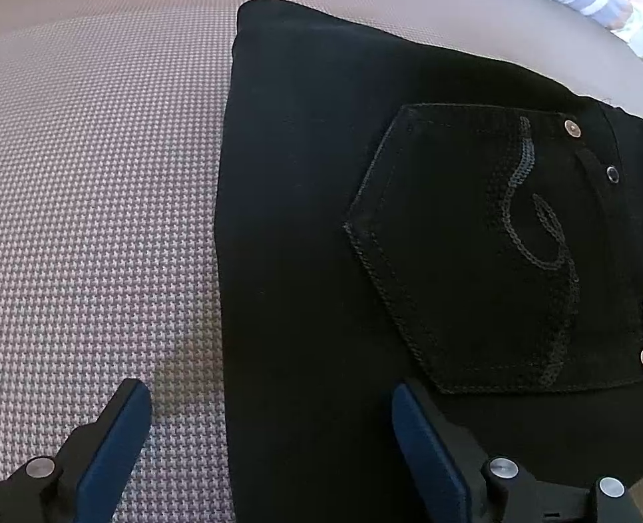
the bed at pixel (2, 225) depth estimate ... 5 in
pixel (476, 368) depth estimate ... 5 in
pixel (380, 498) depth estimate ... 4 in
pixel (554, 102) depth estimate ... 7 in
